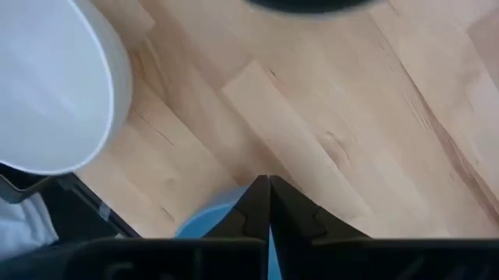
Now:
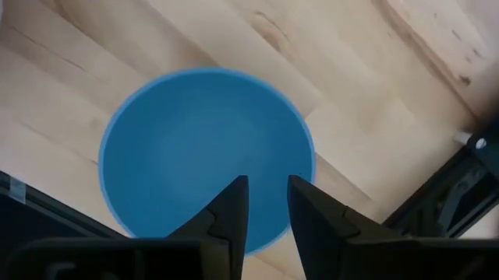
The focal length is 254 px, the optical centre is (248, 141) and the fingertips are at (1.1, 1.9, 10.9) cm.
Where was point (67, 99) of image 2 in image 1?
[155, 161]
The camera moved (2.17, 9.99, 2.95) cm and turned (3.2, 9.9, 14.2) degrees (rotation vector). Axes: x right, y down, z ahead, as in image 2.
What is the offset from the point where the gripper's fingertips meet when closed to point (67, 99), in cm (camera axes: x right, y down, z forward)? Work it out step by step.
Same point in image 1: (155, 161)
Lens distortion: small
With the camera's turn undone = (155, 161) rotated by (-3.2, -9.9, -14.2) degrees = (111, 208)
Shift in y = 208 - 99 = 109 px
Pixels from centre = 208 - 141 = 67 px
Depth = (focal length * move down - pixels from centre * move ahead) / shift = (254 * 9.99 - 67 * 2.95) / 109 = (2537.46 - 197.65) / 109 = 2339.81 / 109 = 21.5 cm
Right of the camera ~ -15.5 cm
Down from the camera ~ -3.6 cm
From the fingertips = (right, down, depth) - fingertips = (-15.5, -3.6, 21.5) - (1.1, 1.9, 10.9) = (-16.6, -5.5, 10.6) cm
If I closed now, would that point be between the fingertips? no
